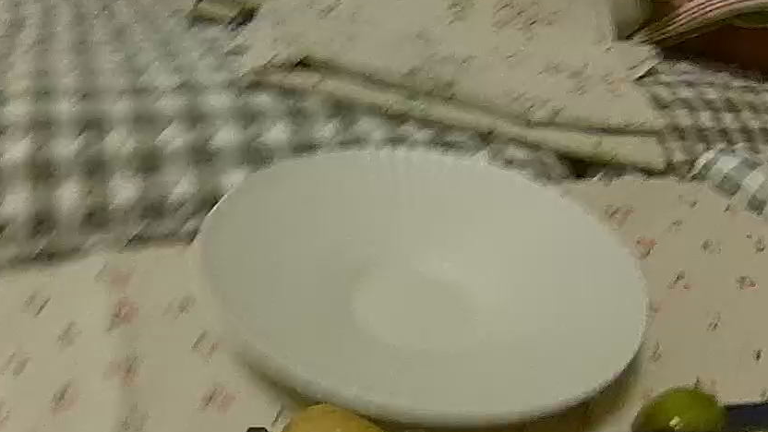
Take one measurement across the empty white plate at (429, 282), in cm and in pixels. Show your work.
Actual span ≈ 20.8 cm
Edges: (199, 231), (642, 346)
Apparent span = √((642 - 199)² + (346 - 231)²) = 458 px
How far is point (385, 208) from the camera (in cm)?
38.3
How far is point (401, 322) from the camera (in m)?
0.334
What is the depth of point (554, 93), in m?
0.481
